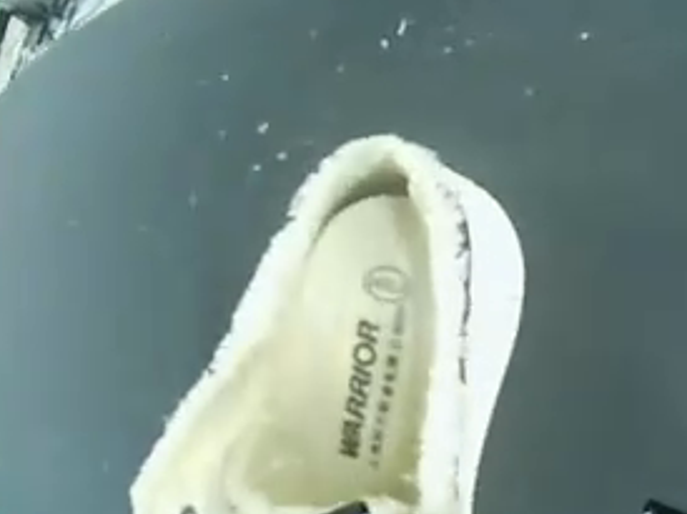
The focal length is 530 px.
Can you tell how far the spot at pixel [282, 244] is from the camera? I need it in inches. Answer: approximately 6.7 in
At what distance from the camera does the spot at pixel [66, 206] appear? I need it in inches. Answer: approximately 13.1 in
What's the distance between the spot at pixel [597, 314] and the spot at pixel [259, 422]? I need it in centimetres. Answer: approximately 11.8 cm
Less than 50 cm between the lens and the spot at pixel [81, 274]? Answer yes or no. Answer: yes
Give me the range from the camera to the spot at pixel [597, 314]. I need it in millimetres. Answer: approximately 164 mm
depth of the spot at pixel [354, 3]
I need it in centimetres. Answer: approximately 22.5 cm
